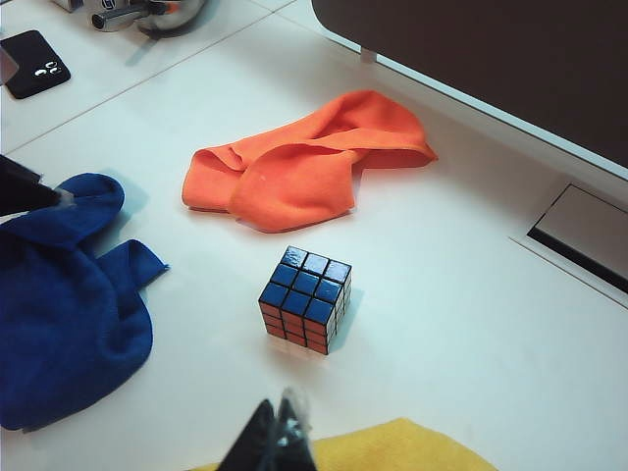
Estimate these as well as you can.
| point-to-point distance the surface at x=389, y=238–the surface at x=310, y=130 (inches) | 6.5 |
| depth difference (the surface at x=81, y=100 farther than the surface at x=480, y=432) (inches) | 10.6 |
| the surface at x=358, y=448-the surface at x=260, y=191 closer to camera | surface at x=358, y=448 |
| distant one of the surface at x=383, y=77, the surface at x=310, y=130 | surface at x=383, y=77 |
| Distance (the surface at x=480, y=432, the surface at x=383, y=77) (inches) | 18.1 |
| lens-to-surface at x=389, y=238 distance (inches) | 17.6 |
